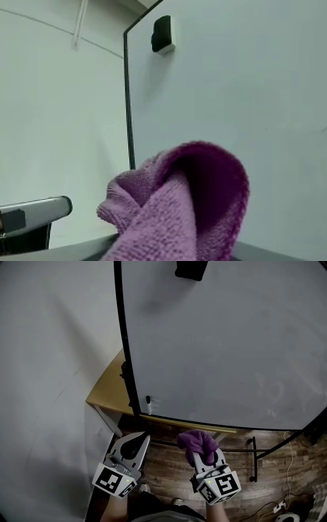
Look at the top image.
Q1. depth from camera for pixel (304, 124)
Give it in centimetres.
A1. 19.3 centimetres.

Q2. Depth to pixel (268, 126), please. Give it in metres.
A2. 0.228 metres.

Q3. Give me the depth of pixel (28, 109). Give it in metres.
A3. 0.634 metres.

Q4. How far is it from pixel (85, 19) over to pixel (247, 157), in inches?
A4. 56.9 inches.

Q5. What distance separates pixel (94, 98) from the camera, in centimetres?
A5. 93.1 centimetres.

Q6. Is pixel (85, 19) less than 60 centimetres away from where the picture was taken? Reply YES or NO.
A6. NO.

